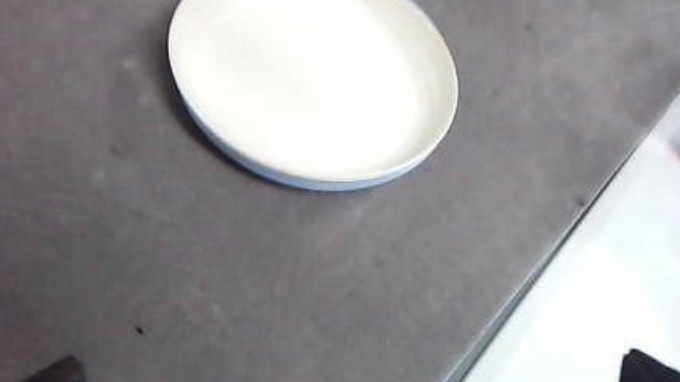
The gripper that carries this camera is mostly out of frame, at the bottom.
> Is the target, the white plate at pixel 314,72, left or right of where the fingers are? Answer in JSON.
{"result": "left"}
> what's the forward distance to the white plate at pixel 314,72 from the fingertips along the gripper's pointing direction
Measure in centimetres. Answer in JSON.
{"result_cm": 41.7}
